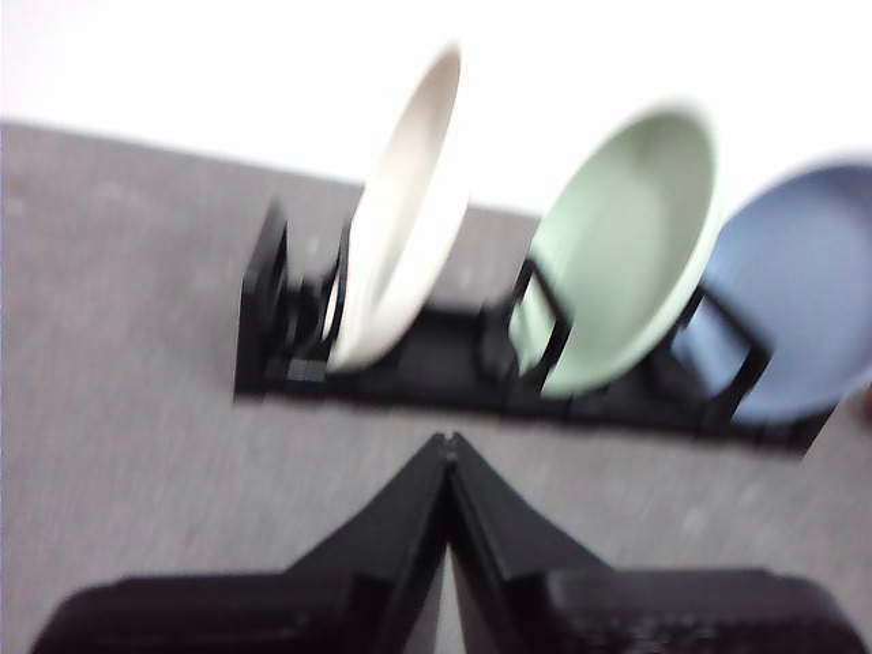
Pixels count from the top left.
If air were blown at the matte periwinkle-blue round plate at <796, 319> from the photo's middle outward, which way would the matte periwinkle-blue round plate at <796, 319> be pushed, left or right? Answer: Right.
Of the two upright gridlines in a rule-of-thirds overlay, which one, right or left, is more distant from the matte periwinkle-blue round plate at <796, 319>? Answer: Left.
